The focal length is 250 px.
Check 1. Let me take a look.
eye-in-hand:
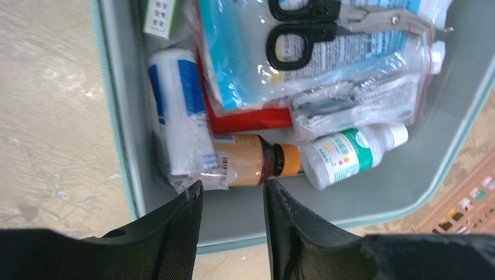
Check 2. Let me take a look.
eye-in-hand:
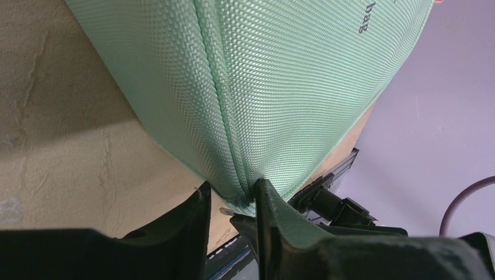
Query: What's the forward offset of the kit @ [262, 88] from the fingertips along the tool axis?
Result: 0.2 inches
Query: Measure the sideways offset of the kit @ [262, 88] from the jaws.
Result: right: 0.5 inches
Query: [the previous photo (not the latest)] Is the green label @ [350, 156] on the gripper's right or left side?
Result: right
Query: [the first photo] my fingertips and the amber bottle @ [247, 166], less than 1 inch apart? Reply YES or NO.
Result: NO
